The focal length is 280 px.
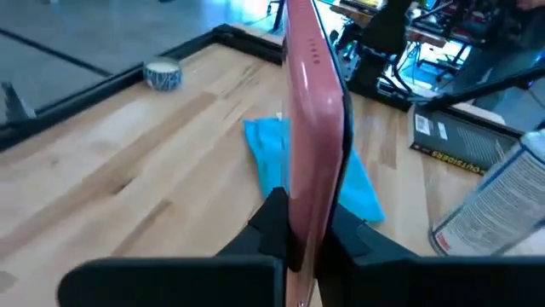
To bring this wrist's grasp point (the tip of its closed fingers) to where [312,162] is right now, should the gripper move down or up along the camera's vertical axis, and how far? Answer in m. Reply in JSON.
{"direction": "up", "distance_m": 0.018}

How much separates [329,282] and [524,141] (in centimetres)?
28.4

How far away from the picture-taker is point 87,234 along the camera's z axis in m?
0.258

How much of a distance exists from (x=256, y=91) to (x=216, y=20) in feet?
10.526

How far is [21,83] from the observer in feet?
5.756

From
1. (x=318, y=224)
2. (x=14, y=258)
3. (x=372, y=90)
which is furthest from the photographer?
(x=372, y=90)

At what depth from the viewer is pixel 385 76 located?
0.638m

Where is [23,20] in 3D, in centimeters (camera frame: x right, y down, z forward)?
(-218.7, -118.4, 239.1)

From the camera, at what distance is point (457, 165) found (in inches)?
19.13

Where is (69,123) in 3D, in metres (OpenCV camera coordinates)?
(-0.274, -0.044, 0.365)

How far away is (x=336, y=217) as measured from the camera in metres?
0.079

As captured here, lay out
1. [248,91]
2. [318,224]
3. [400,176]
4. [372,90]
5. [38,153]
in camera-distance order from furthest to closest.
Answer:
1. [372,90]
2. [248,91]
3. [400,176]
4. [38,153]
5. [318,224]

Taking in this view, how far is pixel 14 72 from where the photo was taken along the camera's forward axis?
182.4cm

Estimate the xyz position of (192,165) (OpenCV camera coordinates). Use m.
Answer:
(-0.104, 0.012, 0.353)

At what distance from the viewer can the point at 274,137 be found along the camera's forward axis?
411mm

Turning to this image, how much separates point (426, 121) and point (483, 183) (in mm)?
301

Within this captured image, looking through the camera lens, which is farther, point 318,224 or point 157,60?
point 157,60

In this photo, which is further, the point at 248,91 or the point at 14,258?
the point at 248,91

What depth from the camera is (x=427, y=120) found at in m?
0.558

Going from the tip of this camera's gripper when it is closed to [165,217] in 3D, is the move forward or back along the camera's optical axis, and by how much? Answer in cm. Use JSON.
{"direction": "forward", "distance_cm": 17.7}

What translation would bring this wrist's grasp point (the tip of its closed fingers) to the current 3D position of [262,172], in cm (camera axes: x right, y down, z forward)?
(-2.5, 0.2, 24.4)

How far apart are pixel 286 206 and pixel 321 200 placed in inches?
0.98

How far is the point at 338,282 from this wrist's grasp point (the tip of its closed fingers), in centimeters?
4.0

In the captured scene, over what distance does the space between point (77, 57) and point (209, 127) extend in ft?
7.657

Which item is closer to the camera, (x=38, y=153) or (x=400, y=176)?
(x=38, y=153)

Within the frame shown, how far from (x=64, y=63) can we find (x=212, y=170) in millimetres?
2331

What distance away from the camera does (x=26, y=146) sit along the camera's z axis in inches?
12.74
